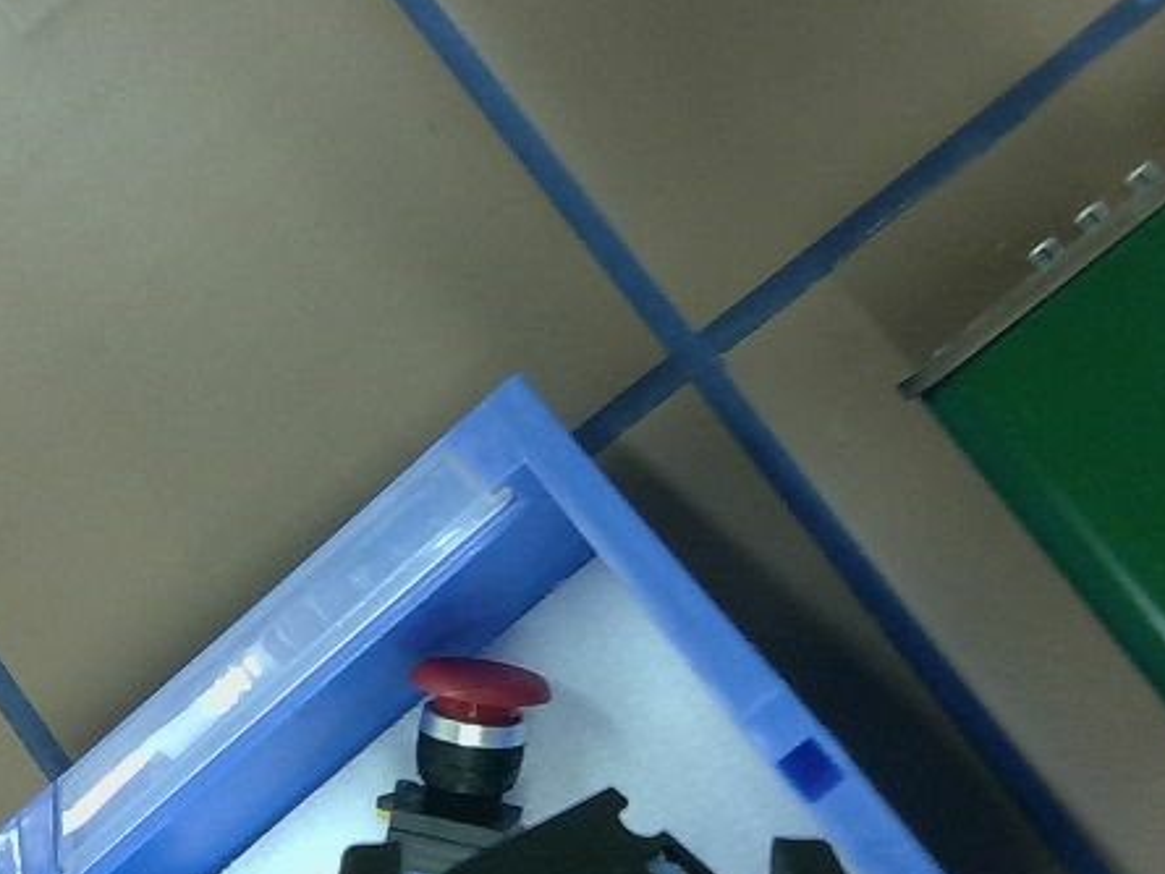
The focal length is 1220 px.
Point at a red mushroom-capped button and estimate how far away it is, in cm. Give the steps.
Location: (472, 689)
Opposite edges: (413, 682), (545, 701)
Span in the image = sqrt((545 - 413)^2 + (701 - 682)^2) = 133 px
Real span ≈ 3.6 cm
Depth = focal length * real span / span in the image = 1220 * 3.6 / 133 = 33.0 cm
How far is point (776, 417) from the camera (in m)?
0.374
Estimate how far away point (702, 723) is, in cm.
35.9
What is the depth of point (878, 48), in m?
0.368
